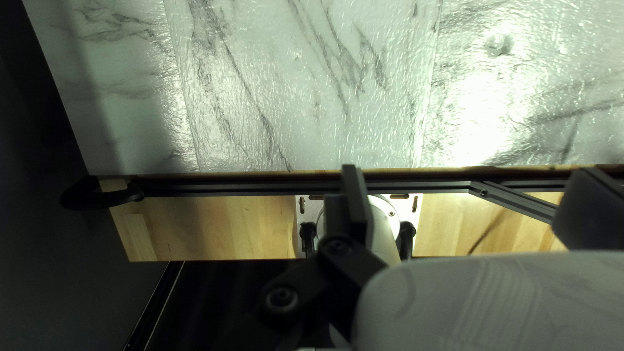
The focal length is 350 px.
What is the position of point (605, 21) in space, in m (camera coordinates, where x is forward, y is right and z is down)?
(0.398, 0.325, -0.182)

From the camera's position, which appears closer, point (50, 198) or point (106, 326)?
point (50, 198)

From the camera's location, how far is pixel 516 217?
0.545 meters

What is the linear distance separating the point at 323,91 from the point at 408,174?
16.8 centimetres

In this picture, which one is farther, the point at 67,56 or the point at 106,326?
the point at 106,326

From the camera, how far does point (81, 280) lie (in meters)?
0.618

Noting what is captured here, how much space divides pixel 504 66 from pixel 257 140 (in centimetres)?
31.5

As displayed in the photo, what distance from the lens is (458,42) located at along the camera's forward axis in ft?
1.347

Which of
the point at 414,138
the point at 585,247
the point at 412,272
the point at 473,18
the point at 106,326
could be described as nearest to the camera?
the point at 412,272

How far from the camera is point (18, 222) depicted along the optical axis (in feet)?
1.645

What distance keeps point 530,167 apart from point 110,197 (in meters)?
0.577

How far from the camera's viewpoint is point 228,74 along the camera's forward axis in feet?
1.414

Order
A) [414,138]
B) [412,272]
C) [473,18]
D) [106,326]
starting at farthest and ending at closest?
[106,326] → [414,138] → [473,18] → [412,272]

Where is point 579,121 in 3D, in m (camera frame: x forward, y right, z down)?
(0.458, 0.341, -0.080)

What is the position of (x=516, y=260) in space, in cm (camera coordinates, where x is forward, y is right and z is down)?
(8.2, 4.7, 1.8)

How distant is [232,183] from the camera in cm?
49.8

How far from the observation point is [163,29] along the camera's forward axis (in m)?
0.405

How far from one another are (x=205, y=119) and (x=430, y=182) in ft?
1.024

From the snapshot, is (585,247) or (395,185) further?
(395,185)

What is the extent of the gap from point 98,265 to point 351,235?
695 mm

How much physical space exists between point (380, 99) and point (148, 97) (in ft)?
0.945

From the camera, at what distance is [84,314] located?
0.622 meters

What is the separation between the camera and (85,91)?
441mm
